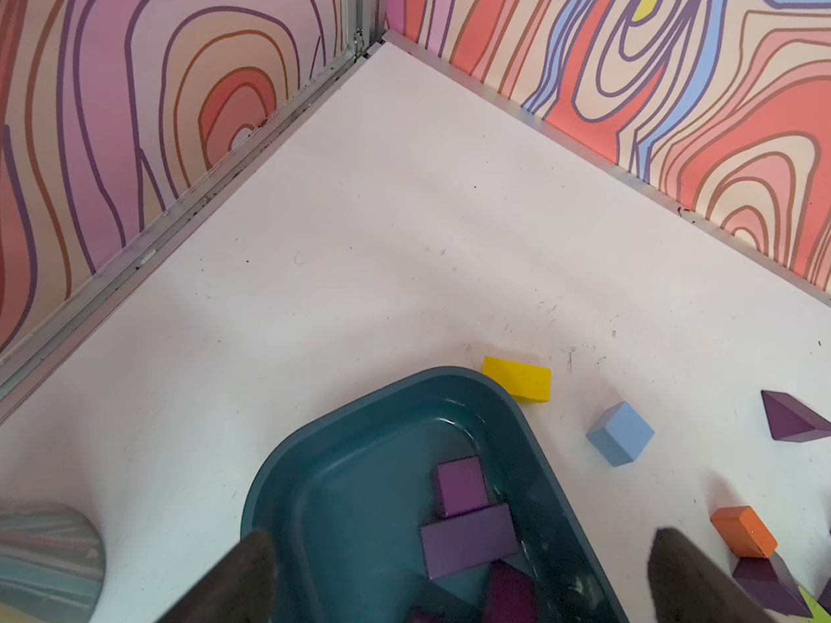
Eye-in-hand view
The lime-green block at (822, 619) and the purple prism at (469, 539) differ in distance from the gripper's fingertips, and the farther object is the lime-green block.
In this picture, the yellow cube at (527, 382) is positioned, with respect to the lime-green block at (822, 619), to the left.
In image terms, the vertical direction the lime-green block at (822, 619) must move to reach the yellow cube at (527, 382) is up.
